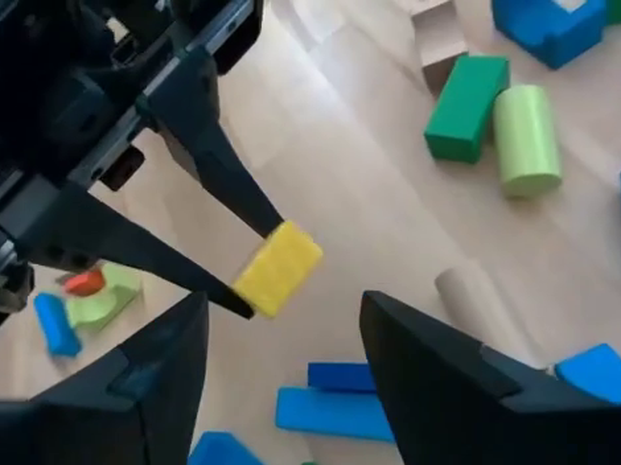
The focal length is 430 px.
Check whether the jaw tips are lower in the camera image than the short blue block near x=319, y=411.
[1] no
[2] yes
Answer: 1
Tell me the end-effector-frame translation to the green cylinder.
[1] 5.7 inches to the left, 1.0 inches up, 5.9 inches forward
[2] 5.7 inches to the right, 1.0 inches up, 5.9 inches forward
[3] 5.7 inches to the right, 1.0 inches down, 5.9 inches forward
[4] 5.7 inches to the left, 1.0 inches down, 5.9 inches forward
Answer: 2
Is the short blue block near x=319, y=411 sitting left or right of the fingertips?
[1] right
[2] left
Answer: 1
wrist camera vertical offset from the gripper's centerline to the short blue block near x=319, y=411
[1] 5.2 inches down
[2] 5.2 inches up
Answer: 1
